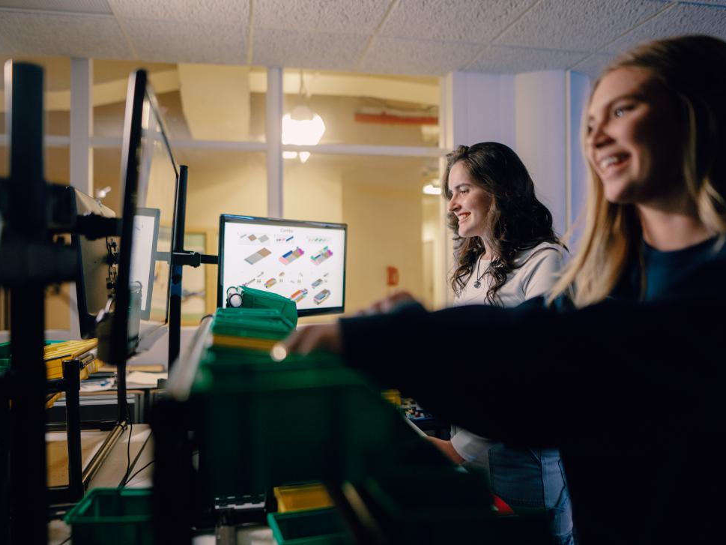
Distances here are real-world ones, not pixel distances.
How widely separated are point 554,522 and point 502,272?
0.75m

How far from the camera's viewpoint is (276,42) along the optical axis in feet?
8.89

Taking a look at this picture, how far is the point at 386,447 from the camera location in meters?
0.45

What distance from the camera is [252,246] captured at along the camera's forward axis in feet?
5.59

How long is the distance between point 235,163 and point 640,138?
16.5 ft

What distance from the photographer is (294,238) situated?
183 cm

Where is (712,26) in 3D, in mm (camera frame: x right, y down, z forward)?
(1992, -1400, 2637)

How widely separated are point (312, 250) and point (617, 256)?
1251mm

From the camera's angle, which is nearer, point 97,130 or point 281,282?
point 281,282

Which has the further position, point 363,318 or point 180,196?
point 180,196

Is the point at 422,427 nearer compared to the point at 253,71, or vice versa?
the point at 422,427

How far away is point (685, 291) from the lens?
54 centimetres

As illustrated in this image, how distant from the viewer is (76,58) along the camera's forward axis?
2852mm

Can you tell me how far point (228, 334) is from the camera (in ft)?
1.76

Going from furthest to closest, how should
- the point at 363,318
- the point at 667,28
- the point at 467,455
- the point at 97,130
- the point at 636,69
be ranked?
the point at 97,130
the point at 667,28
the point at 467,455
the point at 636,69
the point at 363,318

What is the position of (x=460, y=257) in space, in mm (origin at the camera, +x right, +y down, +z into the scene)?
(401, -62, 1899)

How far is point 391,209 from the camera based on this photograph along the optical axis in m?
5.88

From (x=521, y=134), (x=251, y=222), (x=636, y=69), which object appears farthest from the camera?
(x=521, y=134)

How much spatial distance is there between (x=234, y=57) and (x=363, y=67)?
0.82 meters

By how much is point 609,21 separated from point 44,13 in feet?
9.87

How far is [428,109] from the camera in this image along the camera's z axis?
203 inches

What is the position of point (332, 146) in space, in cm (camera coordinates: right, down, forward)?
(-22, -89, 324)

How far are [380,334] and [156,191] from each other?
2.98ft
